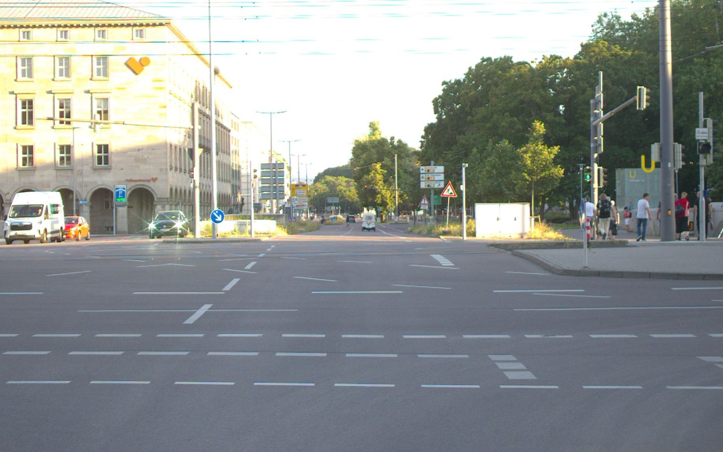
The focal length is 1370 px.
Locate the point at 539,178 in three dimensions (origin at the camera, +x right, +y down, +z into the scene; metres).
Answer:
(9.34, -2.49, 71.84)

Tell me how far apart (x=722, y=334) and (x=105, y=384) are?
7.90m

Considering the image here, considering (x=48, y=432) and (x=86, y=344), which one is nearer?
(x=48, y=432)

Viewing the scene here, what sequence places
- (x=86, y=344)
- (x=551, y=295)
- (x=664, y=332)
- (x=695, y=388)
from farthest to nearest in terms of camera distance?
(x=551, y=295), (x=664, y=332), (x=86, y=344), (x=695, y=388)

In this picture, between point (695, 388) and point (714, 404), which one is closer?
point (714, 404)

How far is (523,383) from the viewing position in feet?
40.2

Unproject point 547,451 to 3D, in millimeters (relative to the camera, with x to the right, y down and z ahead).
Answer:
(1227, 1476, 9025)

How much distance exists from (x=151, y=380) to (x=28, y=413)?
76.9 inches

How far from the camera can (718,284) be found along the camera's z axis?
23761mm

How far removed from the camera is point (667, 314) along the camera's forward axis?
1864cm

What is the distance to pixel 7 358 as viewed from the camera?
45.9ft

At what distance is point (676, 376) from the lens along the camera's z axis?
41.8 ft

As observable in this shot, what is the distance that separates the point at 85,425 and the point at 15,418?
2.30ft

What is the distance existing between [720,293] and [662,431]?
41.6 feet

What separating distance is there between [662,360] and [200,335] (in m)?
5.47

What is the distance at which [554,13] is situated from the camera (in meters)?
38.5

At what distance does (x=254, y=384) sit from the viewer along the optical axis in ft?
39.4

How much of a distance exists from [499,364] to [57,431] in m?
5.39

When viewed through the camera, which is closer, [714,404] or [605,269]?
[714,404]

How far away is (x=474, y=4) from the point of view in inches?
1394

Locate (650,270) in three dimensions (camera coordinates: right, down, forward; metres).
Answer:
(5.47, 0.83, 25.88)

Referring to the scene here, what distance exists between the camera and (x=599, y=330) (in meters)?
16.8

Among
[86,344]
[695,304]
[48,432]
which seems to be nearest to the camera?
[48,432]
